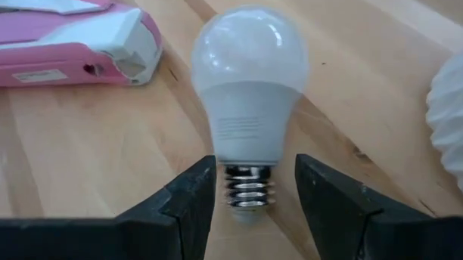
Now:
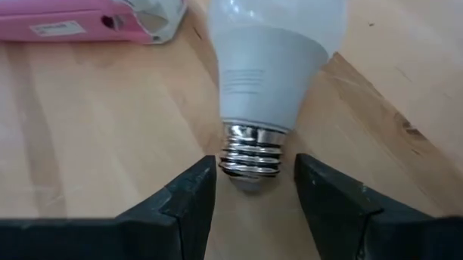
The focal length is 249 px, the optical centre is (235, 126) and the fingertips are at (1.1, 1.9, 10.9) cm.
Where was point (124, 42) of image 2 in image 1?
[103, 84]
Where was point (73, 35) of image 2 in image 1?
[55, 80]
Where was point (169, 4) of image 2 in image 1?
[146, 52]
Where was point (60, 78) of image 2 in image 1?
[42, 120]
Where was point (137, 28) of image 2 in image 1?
[116, 73]
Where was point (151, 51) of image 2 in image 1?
[130, 91]
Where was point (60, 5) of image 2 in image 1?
[44, 57]
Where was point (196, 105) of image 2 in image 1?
[175, 142]
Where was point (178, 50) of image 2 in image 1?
[156, 90]
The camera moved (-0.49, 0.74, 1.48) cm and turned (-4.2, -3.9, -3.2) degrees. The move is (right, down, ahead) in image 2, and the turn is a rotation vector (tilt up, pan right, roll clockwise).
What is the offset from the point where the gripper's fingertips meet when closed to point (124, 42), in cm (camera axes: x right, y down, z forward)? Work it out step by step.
Same point in image 1: (103, 84)
Lens distortion: small
Corrected for the turn = (103, 84) rotated by (4.2, 3.9, 3.2) degrees = (125, 60)
Disparity in y = 60 - 42 = 18 px
Pixels from centre = 60 - 126 = -66 px
Depth = (focal length · move down - pixels from centre · move ahead) / disparity = (249 · 0.74 - (-66) · 1.48) / 18 = (184.26 - (-97.68)) / 18 = 281.94 / 18 = 15.7 cm
Right of the camera = (x - centre x) · depth / focal length = (124 - 235) · 15.7 / 249 = -7.0 cm
Down from the camera = (y - centre y) · depth / focal length = (42 - 126) · 15.7 / 249 = -5.3 cm
Offset = (right, down, depth) - fingertips = (-7.0, -5.3, 15.7) - (1.1, 1.9, 10.9) = (-8.1, -7.2, 4.8) cm
Is that point where the fingertips would close? no
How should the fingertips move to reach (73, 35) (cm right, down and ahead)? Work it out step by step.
Same point in image 1: (55, 80)
Lens distortion: small
Corrected for the turn = (55, 80) rotated by (4.2, 3.9, 3.2) degrees = (80, 54)
Disparity in y = 54 - 35 = 19 px
Pixels from centre = 54 - 126 = -72 px
Depth = (focal length · move down - pixels from centre · move ahead) / disparity = (249 · 0.74 - (-72) · 1.48) / 19 = (184.26 - (-106.56)) / 19 = 290.82 / 19 = 15.3 cm
Right of the camera = (x - centre x) · depth / focal length = (73 - 235) · 15.3 / 249 = -10.0 cm
Down from the camera = (y - centre y) · depth / focal length = (35 - 126) · 15.3 / 249 = -5.6 cm
Offset = (right, down, depth) - fingertips = (-10.0, -5.6, 15.3) - (1.1, 1.9, 10.9) = (-11.1, -7.5, 4.4) cm
Is that point where the fingertips would close? no
